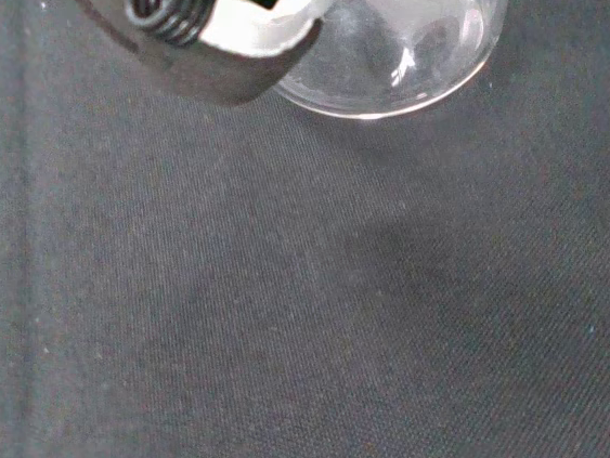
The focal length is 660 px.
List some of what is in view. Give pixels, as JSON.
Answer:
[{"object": "beaker", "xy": [405, 35]}]

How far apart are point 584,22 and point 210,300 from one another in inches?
4.45

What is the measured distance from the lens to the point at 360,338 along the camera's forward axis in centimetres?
12.8

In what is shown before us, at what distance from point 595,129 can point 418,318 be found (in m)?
0.060

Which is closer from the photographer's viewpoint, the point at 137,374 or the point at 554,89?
the point at 137,374

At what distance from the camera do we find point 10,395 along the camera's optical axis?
0.430 ft

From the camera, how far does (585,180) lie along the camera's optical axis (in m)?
0.139

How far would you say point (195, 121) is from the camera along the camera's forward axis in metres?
0.162

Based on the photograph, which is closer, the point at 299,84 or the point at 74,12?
the point at 299,84

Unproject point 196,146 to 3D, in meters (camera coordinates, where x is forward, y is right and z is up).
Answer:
(0.157, -0.026, 0.020)

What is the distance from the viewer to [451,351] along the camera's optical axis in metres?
0.124

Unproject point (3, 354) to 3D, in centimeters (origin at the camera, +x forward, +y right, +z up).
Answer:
(13.6, -6.0, -2.5)

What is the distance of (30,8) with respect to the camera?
7.56 inches

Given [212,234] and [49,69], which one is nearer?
[212,234]

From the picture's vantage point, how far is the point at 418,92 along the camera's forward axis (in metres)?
0.156

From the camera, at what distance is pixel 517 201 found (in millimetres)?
138

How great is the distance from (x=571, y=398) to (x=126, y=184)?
0.104m

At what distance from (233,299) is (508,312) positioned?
5.4cm
